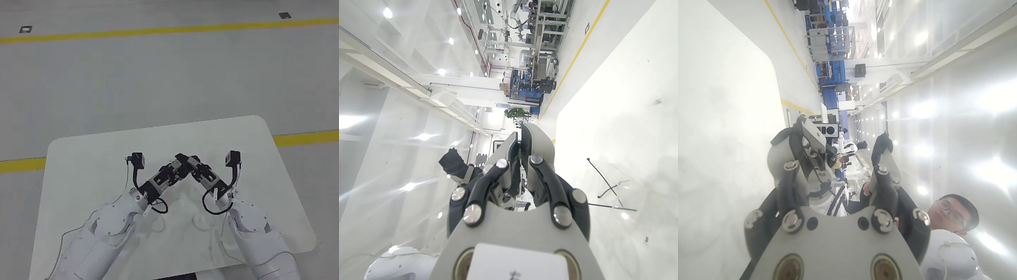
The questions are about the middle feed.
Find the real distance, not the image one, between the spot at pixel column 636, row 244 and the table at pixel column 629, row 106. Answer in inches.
9.0

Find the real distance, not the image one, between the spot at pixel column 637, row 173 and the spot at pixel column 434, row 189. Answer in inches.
255.9

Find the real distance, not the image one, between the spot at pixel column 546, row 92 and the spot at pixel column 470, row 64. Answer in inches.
181.7

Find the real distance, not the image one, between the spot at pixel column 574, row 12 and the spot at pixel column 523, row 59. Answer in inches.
68.4

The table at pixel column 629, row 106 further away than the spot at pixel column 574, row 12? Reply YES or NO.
NO

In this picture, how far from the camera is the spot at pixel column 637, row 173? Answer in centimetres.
19.5

